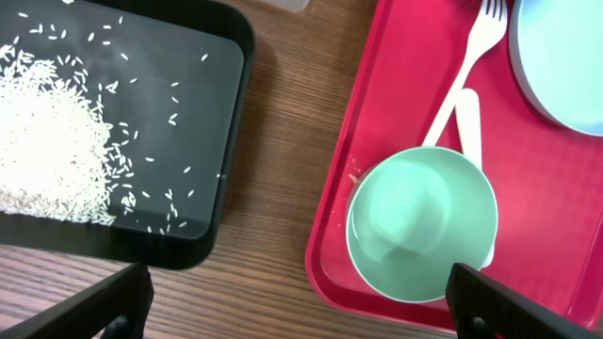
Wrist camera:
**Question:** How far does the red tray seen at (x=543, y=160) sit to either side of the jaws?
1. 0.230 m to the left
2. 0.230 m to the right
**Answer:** 2.

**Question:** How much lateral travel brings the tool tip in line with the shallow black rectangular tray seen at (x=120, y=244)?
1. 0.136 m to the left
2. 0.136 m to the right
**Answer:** 1.

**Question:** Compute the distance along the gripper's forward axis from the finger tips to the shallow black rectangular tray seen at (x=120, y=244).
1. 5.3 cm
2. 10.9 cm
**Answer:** 2.

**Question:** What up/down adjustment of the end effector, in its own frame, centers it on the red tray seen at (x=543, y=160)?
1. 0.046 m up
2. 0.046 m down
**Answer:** 2.

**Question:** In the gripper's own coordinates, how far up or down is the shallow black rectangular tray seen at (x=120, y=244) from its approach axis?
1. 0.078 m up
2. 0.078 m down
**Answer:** 2.

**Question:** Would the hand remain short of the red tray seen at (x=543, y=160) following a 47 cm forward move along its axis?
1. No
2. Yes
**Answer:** 1.

